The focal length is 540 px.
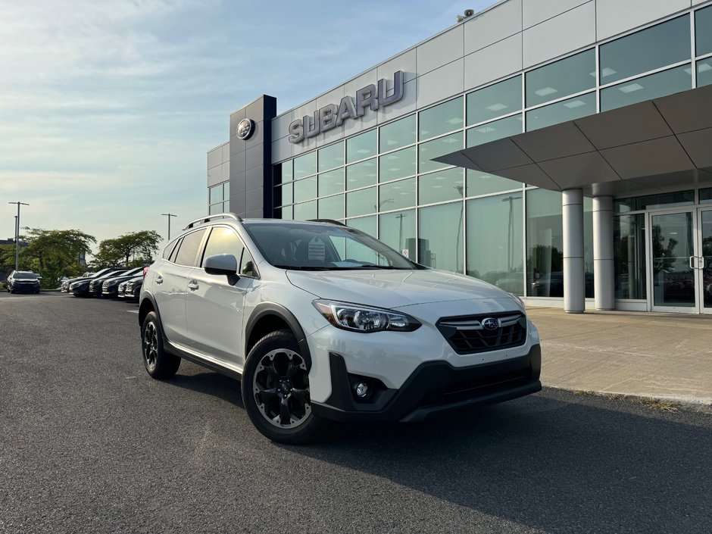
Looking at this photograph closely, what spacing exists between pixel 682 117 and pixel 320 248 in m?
7.65

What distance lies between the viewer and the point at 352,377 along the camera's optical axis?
3258 millimetres

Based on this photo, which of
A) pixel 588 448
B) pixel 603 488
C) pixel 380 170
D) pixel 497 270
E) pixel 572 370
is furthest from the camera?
pixel 380 170

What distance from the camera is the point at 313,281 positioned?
370 centimetres

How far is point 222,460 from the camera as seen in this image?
3.40 m

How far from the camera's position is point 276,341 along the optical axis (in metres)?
3.70

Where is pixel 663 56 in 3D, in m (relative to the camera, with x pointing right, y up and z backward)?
(6.94, 4.76, -12.28)

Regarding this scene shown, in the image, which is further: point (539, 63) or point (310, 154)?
point (310, 154)

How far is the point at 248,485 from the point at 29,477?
1.28 metres

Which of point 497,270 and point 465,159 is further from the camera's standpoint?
point 497,270

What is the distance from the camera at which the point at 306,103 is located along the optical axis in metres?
24.0

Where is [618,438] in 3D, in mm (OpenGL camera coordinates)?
(1856, -1216, -3846)

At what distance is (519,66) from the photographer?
15211mm

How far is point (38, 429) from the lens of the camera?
159 inches

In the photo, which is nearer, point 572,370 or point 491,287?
point 491,287

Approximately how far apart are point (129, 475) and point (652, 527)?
277 cm

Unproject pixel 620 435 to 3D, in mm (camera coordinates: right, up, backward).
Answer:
(1911, -1214, -3926)

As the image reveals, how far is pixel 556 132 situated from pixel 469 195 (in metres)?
6.17

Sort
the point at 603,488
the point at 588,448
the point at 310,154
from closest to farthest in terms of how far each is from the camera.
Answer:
the point at 603,488
the point at 588,448
the point at 310,154

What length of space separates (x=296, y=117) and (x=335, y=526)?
78.3 feet

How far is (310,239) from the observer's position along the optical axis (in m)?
4.81

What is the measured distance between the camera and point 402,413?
3201mm

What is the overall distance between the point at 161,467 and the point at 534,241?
531 inches
